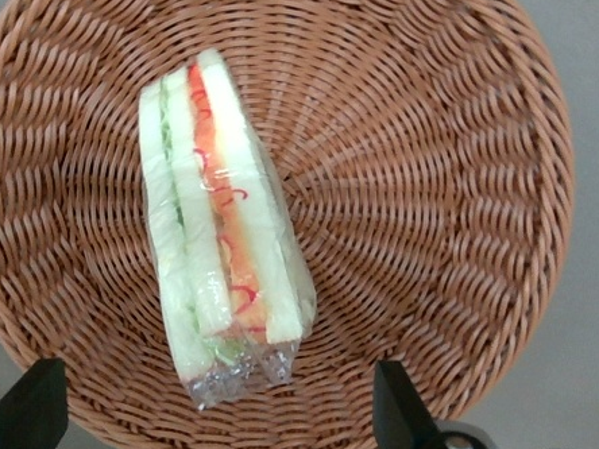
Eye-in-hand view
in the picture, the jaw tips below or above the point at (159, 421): above
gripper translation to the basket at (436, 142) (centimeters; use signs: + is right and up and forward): 10.5, 6.4, 12.7
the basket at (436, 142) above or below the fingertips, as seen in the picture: above
